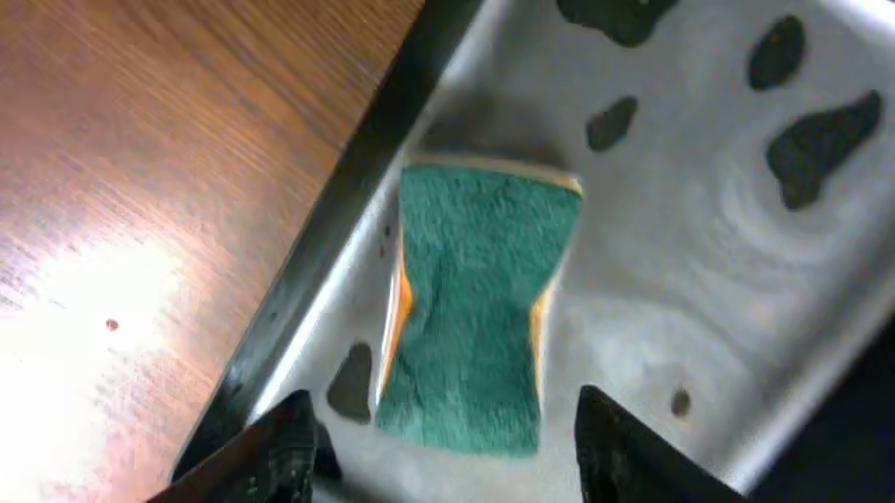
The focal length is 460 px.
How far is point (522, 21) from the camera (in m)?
0.155
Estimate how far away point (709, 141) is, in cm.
15.6
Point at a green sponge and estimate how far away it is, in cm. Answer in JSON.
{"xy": [476, 308], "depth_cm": 14.1}
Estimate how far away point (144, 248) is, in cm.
18.0
